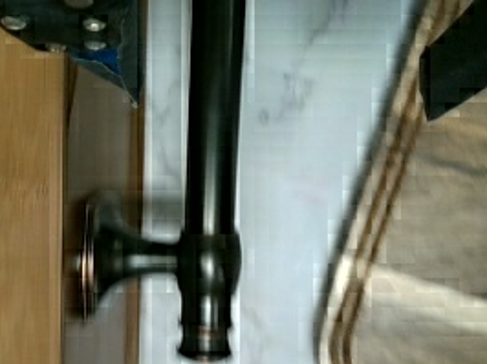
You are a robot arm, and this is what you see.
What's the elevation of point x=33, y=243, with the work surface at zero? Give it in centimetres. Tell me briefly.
Measured up from the work surface, point x=33, y=243 is at 12.5cm.
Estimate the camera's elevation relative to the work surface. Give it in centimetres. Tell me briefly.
The camera is 31.0cm above the work surface.
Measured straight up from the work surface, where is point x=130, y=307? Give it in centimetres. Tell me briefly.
Relative to the work surface, the height of point x=130, y=307 is 1.9cm.
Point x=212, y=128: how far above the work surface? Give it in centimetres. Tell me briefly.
Relative to the work surface, the height of point x=212, y=128 is 8.0cm.
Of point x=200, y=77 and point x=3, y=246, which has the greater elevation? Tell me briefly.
The one that's higher is point x=3, y=246.
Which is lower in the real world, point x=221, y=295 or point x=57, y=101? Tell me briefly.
Of point x=221, y=295 and point x=57, y=101, point x=221, y=295 is lower.
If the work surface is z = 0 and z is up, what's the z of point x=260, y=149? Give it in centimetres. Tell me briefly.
Point x=260, y=149 is 0.0cm above the work surface.
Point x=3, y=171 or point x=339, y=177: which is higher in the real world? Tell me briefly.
Of point x=3, y=171 and point x=339, y=177, point x=3, y=171 is higher.
